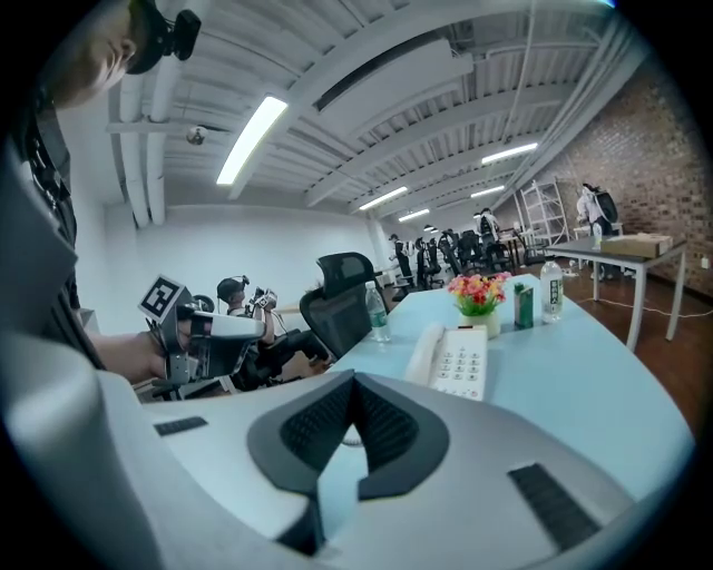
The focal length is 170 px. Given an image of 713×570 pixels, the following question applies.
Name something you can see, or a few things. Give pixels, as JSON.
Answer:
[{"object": "green can", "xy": [523, 304]}]

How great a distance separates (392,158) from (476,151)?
1.923m

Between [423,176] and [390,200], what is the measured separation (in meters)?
1.432

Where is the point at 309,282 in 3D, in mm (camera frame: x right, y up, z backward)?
(-894, 56, -3139)

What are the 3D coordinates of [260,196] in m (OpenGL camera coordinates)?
(-1.708, 1.582, -2.563)

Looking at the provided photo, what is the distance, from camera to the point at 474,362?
28.8 cm

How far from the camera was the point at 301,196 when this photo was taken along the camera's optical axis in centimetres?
324.0

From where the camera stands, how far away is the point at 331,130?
184.0 cm

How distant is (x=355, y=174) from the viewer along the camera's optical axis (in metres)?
2.602

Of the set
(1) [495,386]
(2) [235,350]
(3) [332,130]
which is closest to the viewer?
(2) [235,350]

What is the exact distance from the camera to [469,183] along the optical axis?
360.6 cm

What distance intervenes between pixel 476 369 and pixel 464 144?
429.0 cm

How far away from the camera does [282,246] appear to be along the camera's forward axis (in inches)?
110.68

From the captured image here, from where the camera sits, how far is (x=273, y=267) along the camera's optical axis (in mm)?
2641

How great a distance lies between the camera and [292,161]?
2.278 metres

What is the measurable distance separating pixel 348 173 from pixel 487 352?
3.203 metres

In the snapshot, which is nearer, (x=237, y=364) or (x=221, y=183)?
(x=237, y=364)

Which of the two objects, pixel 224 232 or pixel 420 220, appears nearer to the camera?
pixel 224 232
